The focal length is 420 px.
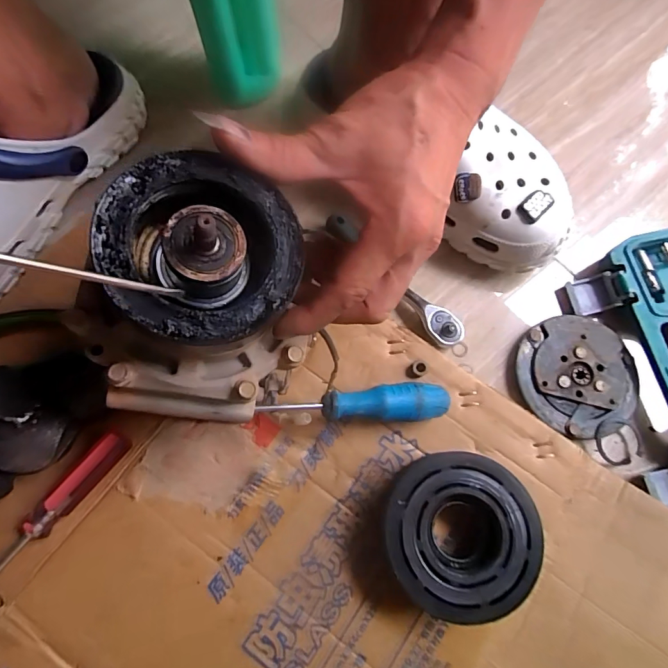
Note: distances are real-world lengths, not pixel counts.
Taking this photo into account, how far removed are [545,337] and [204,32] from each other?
0.378 meters

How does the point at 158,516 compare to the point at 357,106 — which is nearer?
the point at 357,106

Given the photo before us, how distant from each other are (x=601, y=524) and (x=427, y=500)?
0.147m

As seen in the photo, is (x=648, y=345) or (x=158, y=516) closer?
(x=158, y=516)

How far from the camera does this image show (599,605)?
0.300 m

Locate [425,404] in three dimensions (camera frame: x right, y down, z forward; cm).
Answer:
(6.6, 5.1, 30.7)

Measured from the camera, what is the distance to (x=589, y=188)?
0.413m

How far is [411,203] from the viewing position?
19.3 centimetres

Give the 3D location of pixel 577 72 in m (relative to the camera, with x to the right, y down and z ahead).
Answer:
(0.258, -0.277, 0.452)

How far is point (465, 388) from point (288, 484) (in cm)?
15.8

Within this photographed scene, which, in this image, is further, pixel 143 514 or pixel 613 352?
pixel 613 352

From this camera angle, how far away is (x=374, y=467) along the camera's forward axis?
326 mm

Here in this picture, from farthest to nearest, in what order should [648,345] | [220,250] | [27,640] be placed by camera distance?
[648,345] > [27,640] > [220,250]

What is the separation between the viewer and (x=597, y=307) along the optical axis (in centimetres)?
37.4

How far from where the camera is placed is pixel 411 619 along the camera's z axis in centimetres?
29.3

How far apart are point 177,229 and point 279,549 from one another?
0.236 metres

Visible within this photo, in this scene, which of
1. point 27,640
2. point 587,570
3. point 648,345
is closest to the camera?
point 27,640

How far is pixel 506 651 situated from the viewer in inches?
11.45

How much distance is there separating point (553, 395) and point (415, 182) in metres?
0.239

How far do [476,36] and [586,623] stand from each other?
1.214ft

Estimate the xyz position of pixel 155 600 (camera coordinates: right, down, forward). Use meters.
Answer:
(-0.121, 0.181, 0.288)

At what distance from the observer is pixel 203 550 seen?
299mm

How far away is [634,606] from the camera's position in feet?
0.983
